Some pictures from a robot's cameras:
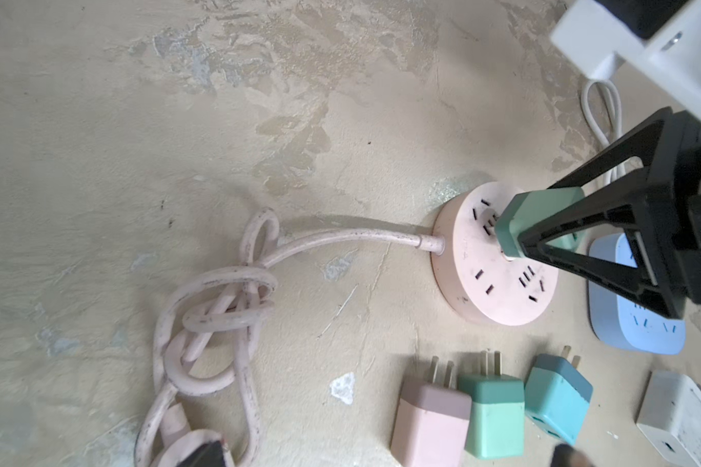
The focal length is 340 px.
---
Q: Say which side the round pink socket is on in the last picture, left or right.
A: right
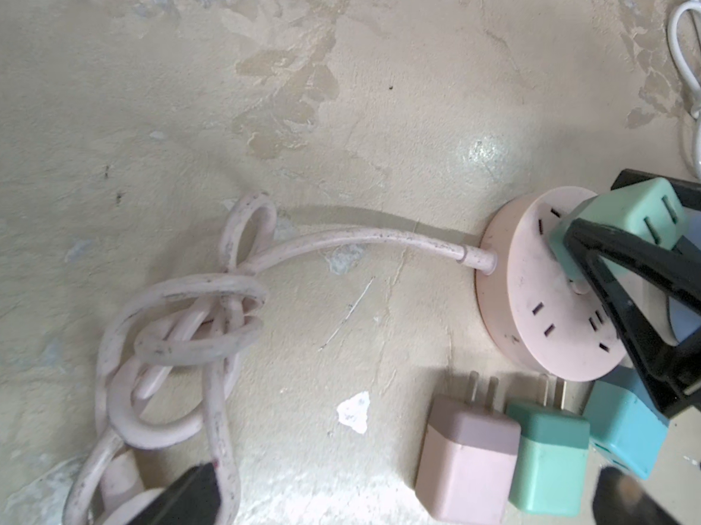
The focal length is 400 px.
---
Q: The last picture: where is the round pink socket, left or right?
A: right
